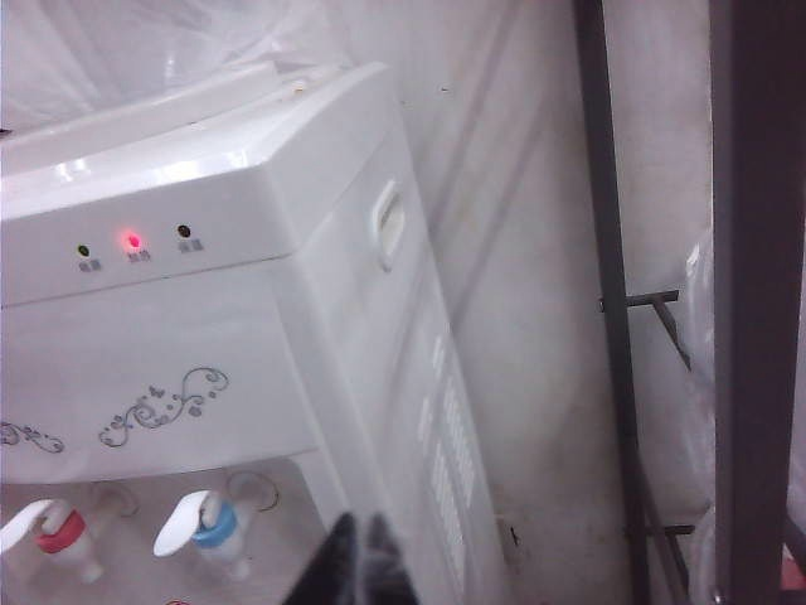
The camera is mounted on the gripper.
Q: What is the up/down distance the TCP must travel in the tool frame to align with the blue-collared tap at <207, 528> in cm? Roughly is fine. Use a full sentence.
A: In end-effector coordinates, the vertical delta from the gripper's pointing axis to the blue-collared tap at <207, 528> is 18 cm down.
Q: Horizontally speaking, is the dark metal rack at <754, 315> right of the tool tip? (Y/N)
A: Y
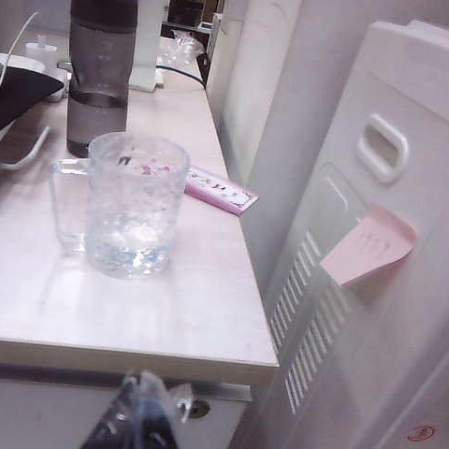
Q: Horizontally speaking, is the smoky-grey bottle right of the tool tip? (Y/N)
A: N
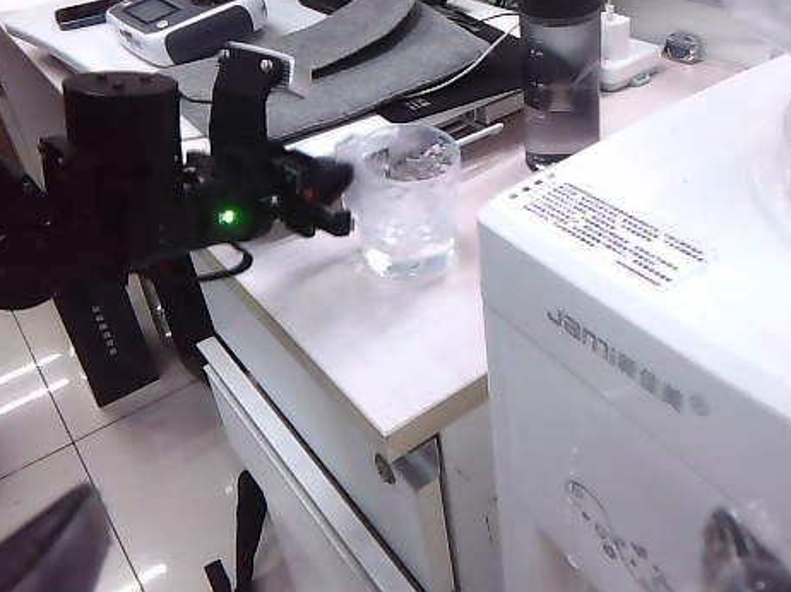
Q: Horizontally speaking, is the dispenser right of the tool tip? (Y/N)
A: Y
